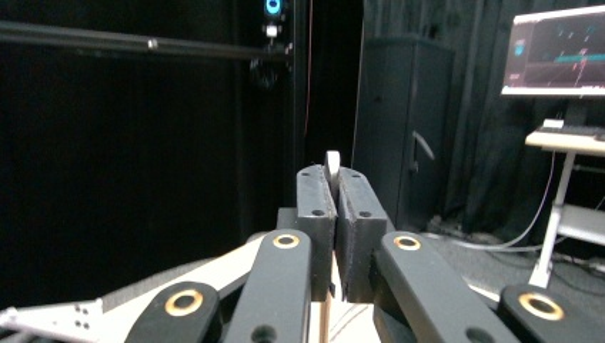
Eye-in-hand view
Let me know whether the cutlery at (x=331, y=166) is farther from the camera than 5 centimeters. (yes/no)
Yes.
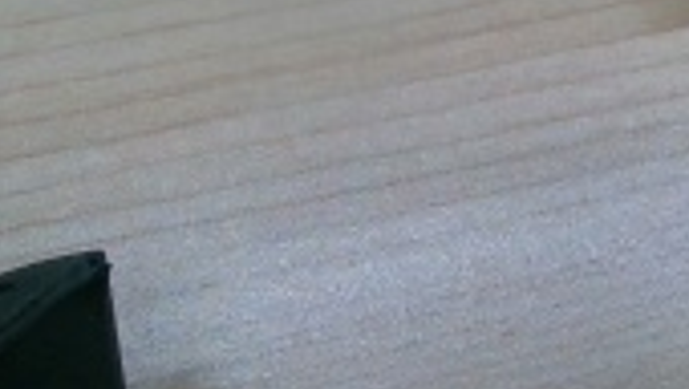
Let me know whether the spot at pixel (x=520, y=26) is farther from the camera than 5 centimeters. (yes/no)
Yes.
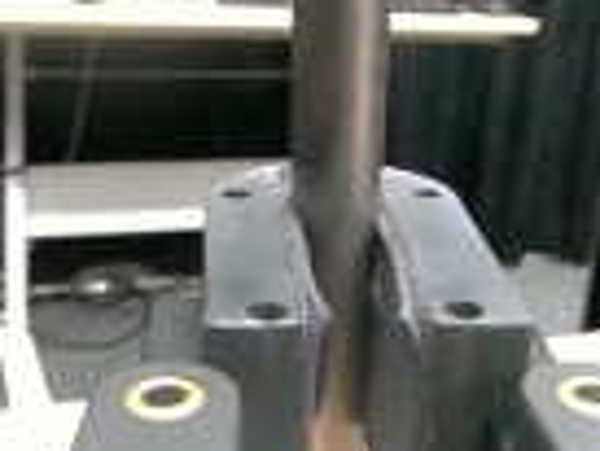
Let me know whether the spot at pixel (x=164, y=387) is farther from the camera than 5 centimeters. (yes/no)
Yes.
